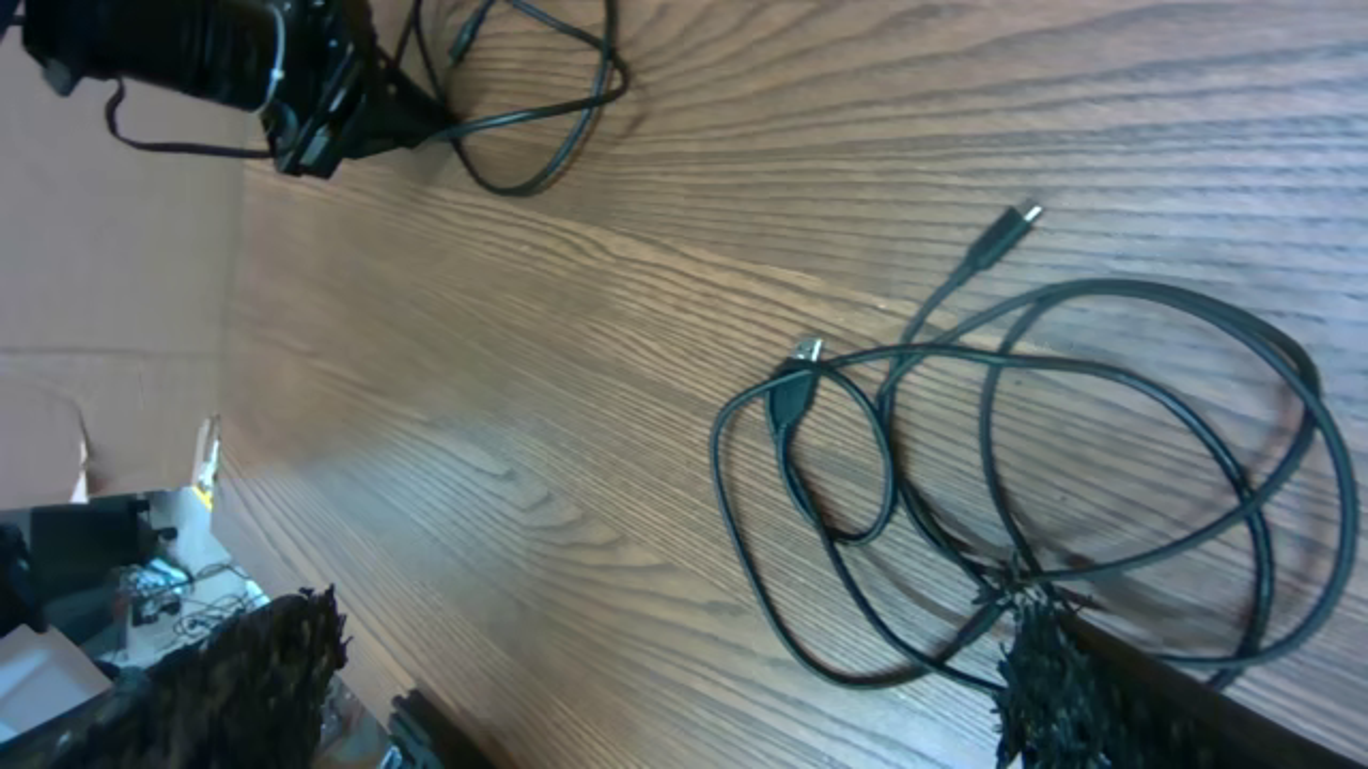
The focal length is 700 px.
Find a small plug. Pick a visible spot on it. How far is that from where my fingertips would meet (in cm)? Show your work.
Where the fingertips would meet: pixel (677, 635), depth ≈ 9.5 cm
Small plug: pixel (999, 238), depth ≈ 26.0 cm
Forward = object depth − fingertip depth = 26.0 − 9.5 = 16.5 cm
Right of the fingertips ≈ 12.1 cm
Down from the fingertips ≈ -8.9 cm
Distance = √(forward² + right² + down²) = √(16.5² + 12.1² + (-8.9)²) = 22.3 cm
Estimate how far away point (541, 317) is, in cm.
42.4
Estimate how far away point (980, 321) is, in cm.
26.9
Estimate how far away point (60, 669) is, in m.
0.261
